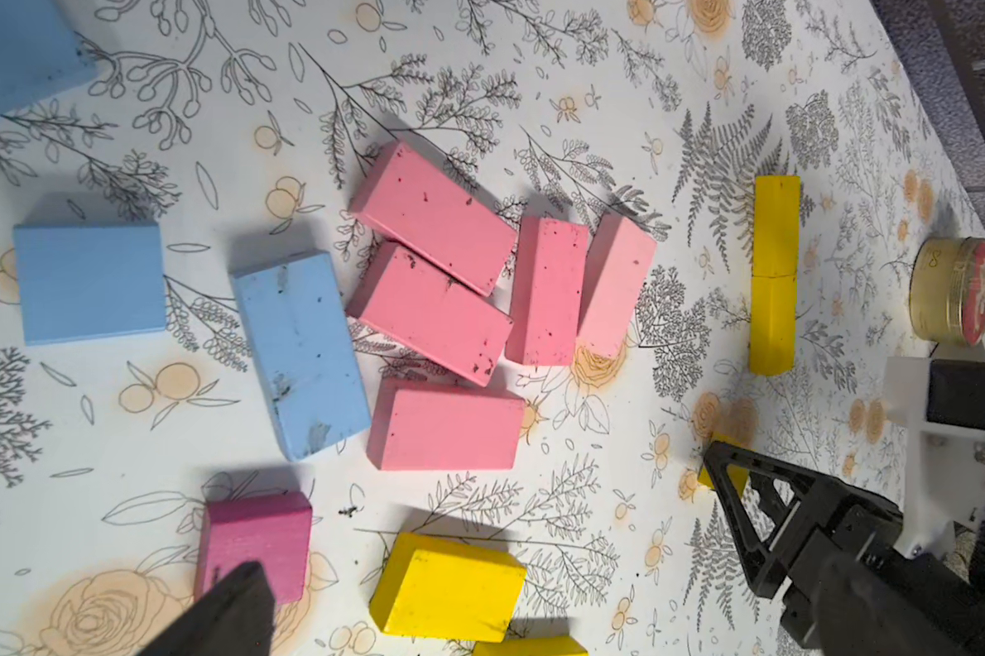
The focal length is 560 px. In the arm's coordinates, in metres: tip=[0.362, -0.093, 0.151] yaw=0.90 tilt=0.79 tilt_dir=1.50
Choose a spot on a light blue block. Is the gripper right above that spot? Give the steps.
Light blue block: at (289, 299)
Spot straight below the gripper: (313, 417)
Offset right in the picture: about -0.006 m
Offset up in the picture: about 0.037 m
Picture right, in the arm's axes = (cos(yaw), sin(yaw)) = (cos(0.90), sin(0.90)) = (0.622, 0.783)
Picture up, in the arm's axes = (-sin(yaw), cos(yaw)) = (-0.783, 0.622)
Move = offset right * picture right + offset up * picture up = -0.006 * (0.622, 0.783) + 0.037 * (-0.783, 0.622) = (-0.033, 0.018) m
Target = tip + move = (0.362, -0.093) + (-0.033, 0.018) = (0.329, -0.075) m
Distance to move = sqrt((-0.033)^2 + 0.018^2) = 0.038 m
Lined up (within 0.02 m)? 0.038 >= 0.02, so no
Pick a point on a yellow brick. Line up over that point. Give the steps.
Yellow brick: at (774, 261)
Spot straight below the gripper: (313, 417)
Offset right in the picture: about 0.281 m
Offset up in the picture: about 0.039 m
Picture right, in the arm's axes = (cos(yaw), sin(yaw)) = (cos(0.90), sin(0.90)) = (0.622, 0.783)
Picture up, in the arm's axes = (-sin(yaw), cos(yaw)) = (-0.783, 0.622)
Move = offset right * picture right + offset up * picture up = 0.281 * (0.622, 0.783) + 0.039 * (-0.783, 0.622) = (0.144, 0.244) m
Target = tip + move = (0.362, -0.093) + (0.144, 0.244) = (0.506, 0.151) m
Distance to move = sqrt(0.144^2 + 0.244^2) = 0.283 m
Lined up to begin with (within 0.02 m)? 0.283 >= 0.02, so no
